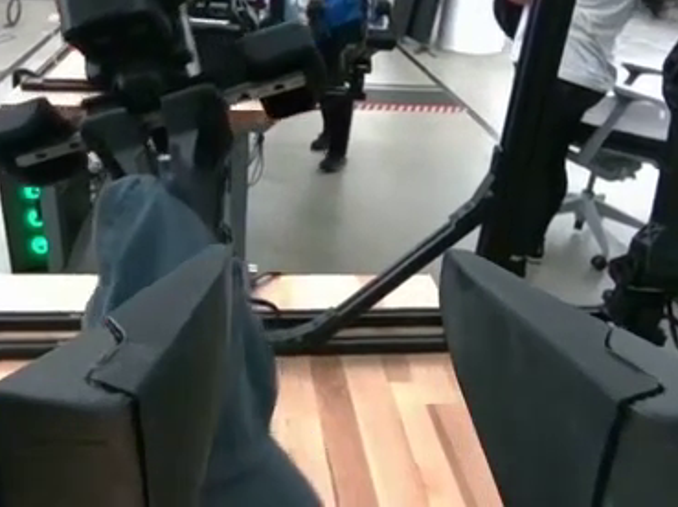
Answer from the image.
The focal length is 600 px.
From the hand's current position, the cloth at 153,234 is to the left.
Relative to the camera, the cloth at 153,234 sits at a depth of 10.7 in.
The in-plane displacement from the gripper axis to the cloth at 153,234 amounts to 2.8 in left and 2.4 in down.
